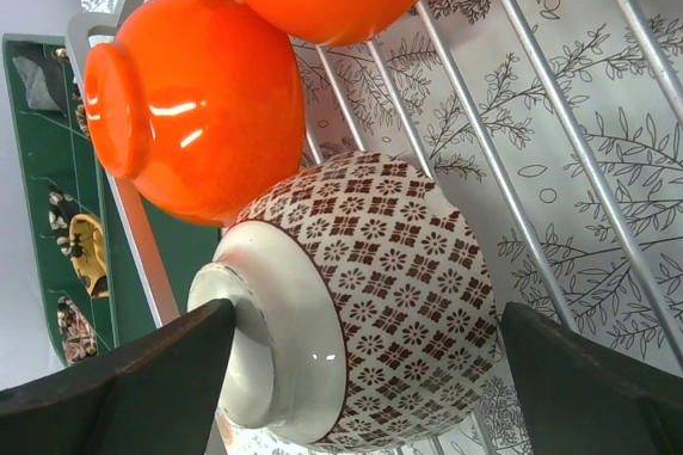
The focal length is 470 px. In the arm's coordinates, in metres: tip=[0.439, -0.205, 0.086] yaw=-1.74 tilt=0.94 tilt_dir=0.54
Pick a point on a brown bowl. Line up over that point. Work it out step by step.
Brown bowl: pixel (370, 300)
Going straight down, the gripper lands at: (368, 312)
Offset right in the picture: about 0.015 m
Offset up in the picture: about 0.012 m
Picture right, in the arm's axes = (cos(yaw), sin(yaw)) = (cos(-1.74), sin(-1.74)) = (-0.168, -0.986)
Picture up, in the arm's axes = (-sin(yaw), cos(yaw)) = (0.986, -0.168)
Move = offset right * picture right + offset up * picture up = 0.015 * (-0.168, -0.986) + 0.012 * (0.986, -0.168) = (0.009, -0.017) m
Goal = tip + move = (0.439, -0.205) + (0.009, -0.017) = (0.448, -0.222) m
Distance to move = sqrt(0.009^2 + (-0.017)^2) = 0.019 m
Lined up before the move (within 0.02 m)? 0.019 < 0.02, so yes
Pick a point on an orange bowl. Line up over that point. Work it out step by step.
Orange bowl: pixel (197, 103)
Going straight down, the gripper lands at: (368, 312)
Offset right in the picture: about -0.076 m
Offset up in the picture: about 0.068 m
Picture right, in the arm's axes = (cos(yaw), sin(yaw)) = (cos(-1.74), sin(-1.74)) = (-0.168, -0.986)
Picture up, in the arm's axes = (-sin(yaw), cos(yaw)) = (0.986, -0.168)
Move = offset right * picture right + offset up * picture up = -0.076 * (-0.168, -0.986) + 0.068 * (0.986, -0.168) = (0.080, 0.064) m
Goal = tip + move = (0.439, -0.205) + (0.080, 0.064) = (0.519, -0.141) m
Distance to move = sqrt(0.080^2 + 0.064^2) = 0.102 m
Lined up before the move (within 0.02 m)? 0.102 >= 0.02, so no
